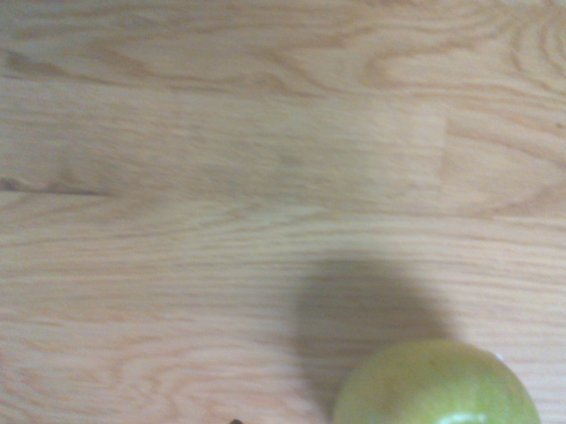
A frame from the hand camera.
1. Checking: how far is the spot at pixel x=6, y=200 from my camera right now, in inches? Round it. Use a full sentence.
Relative to the camera, the spot at pixel x=6, y=200 sits at a depth of 9 inches.
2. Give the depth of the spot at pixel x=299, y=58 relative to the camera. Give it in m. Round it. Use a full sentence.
The distance from the camera to the spot at pixel x=299, y=58 is 0.22 meters.
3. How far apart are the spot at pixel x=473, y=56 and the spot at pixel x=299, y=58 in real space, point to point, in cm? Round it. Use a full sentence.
Between the spot at pixel x=473, y=56 and the spot at pixel x=299, y=58, the distance is 7 centimeters.
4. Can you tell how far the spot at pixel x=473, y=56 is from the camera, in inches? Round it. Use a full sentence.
The spot at pixel x=473, y=56 lies at roughly 9 inches from the camera.
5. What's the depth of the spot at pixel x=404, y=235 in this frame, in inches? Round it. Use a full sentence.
In camera coordinates, the spot at pixel x=404, y=235 has a depth of 9 inches.
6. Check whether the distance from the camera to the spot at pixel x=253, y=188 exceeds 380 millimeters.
No.
